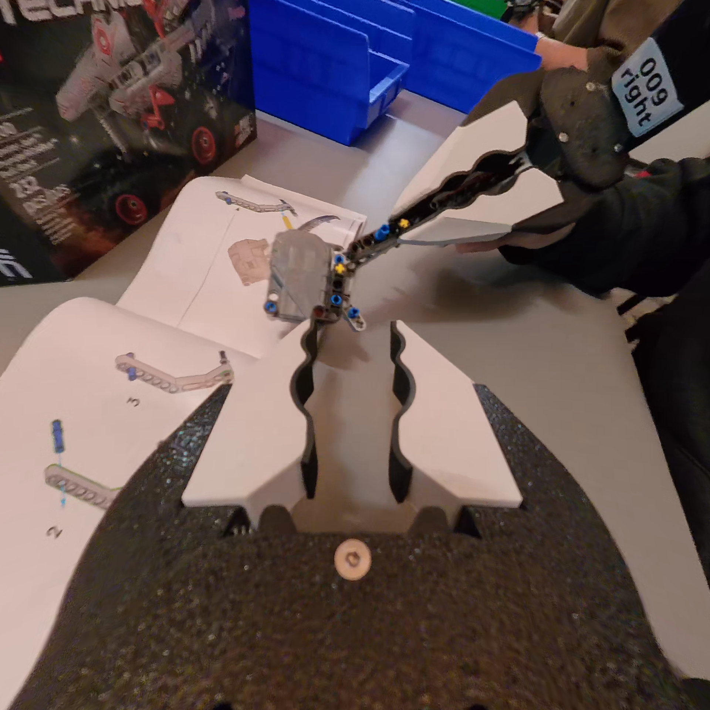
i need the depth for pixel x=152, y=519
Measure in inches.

Pixel x=152, y=519 lies at roughly 2.3in from the camera.

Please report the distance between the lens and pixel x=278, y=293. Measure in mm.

Pixel x=278, y=293 has a depth from the camera of 153mm.

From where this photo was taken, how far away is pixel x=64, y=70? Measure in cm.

The camera sees pixel x=64, y=70 at a depth of 15.3cm.

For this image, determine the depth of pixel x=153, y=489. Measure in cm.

From the viewpoint of this photo, pixel x=153, y=489 is 6.4cm away.

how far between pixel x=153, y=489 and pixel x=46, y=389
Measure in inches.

The vector from pixel x=153, y=489 to pixel x=46, y=389 has a length of 5.1in.

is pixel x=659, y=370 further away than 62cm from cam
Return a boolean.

false

